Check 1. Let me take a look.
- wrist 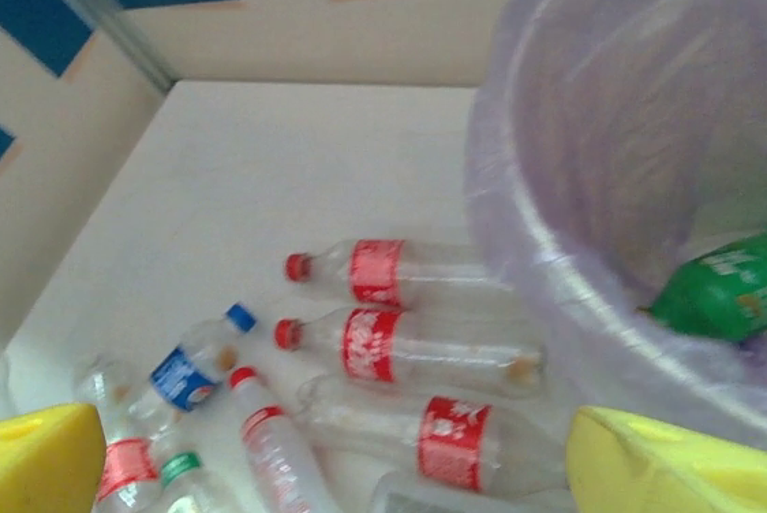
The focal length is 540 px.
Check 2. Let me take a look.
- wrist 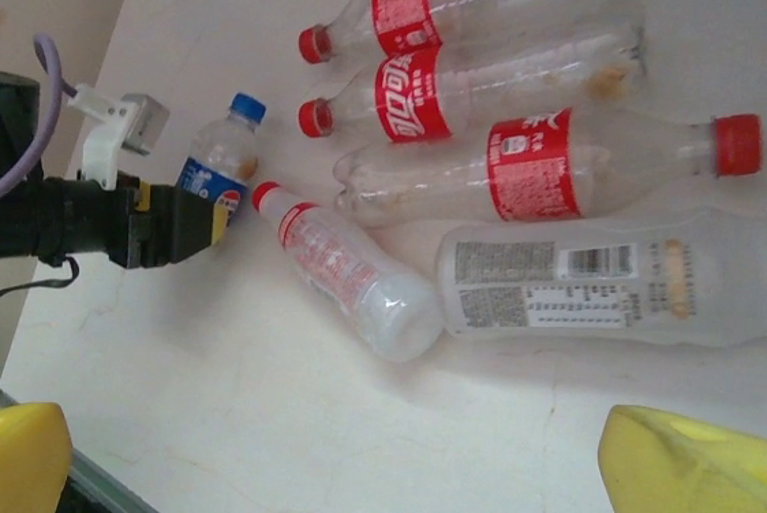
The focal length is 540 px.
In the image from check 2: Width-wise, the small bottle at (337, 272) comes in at 5.0 centimetres.
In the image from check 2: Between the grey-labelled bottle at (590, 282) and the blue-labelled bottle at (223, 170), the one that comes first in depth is the grey-labelled bottle.
